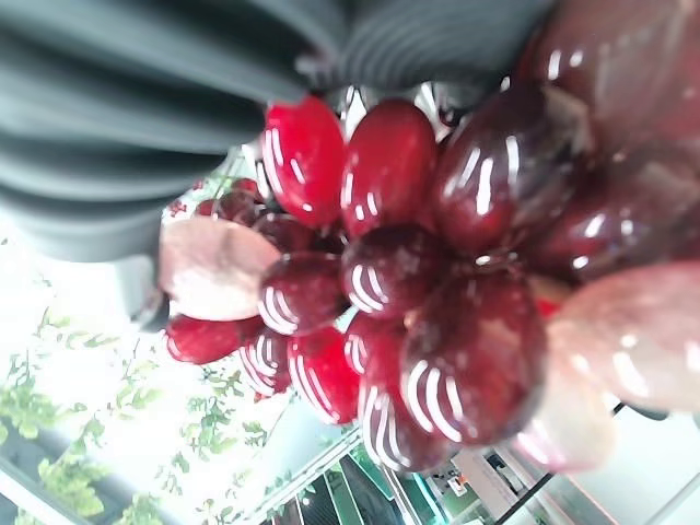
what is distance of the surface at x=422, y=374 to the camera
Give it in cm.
About 6.7 cm.
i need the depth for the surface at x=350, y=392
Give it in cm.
About 10.2 cm.
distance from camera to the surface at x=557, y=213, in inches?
About 2.6 in.
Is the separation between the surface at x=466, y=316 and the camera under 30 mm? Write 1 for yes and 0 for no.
0
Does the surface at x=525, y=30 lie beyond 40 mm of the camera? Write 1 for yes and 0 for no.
1
